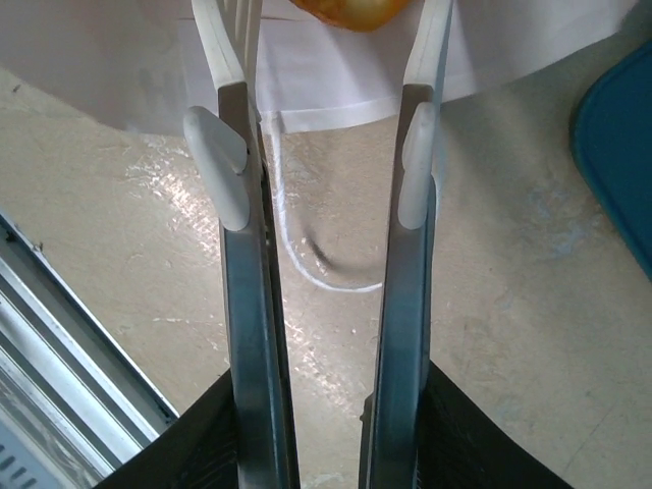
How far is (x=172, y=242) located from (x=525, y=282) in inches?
7.96

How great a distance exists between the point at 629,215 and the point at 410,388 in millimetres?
196

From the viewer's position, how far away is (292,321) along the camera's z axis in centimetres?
23.8

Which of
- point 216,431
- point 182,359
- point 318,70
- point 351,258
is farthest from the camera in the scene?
point 182,359

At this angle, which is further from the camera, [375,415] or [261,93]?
[261,93]

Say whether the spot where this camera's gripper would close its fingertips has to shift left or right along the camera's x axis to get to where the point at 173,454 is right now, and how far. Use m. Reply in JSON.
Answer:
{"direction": "left", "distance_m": 0.023}

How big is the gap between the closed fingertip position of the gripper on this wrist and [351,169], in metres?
0.140

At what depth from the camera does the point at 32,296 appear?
0.829 ft

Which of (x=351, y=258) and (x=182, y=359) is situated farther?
(x=182, y=359)

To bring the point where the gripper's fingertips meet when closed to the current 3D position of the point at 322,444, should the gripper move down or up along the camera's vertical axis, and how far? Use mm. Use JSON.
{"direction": "down", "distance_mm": 97}

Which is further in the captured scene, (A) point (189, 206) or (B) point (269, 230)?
(A) point (189, 206)

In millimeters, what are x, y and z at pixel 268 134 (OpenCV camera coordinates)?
(-31, -58, 216)

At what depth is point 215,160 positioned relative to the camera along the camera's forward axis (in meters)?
0.074

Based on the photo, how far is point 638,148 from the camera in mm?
196

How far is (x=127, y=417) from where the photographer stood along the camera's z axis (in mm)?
266

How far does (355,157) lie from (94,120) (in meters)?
0.148

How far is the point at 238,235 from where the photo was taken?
0.079 m

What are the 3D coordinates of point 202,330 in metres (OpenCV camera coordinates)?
(-0.076, 0.054, 0.245)

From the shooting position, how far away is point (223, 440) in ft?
0.228

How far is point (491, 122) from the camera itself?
0.204 meters

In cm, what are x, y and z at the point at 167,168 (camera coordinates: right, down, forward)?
(-9.0, -4.2, 22.5)

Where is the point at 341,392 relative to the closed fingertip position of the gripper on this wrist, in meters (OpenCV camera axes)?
(0.008, 0.060, 0.150)

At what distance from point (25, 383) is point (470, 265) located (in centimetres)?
29.8

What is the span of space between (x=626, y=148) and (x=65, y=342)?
1.127 feet

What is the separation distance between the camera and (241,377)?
75 millimetres

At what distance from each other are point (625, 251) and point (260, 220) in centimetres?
21.8

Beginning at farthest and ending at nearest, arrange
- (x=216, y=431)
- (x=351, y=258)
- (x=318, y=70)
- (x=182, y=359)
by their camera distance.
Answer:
(x=182, y=359) → (x=351, y=258) → (x=318, y=70) → (x=216, y=431)
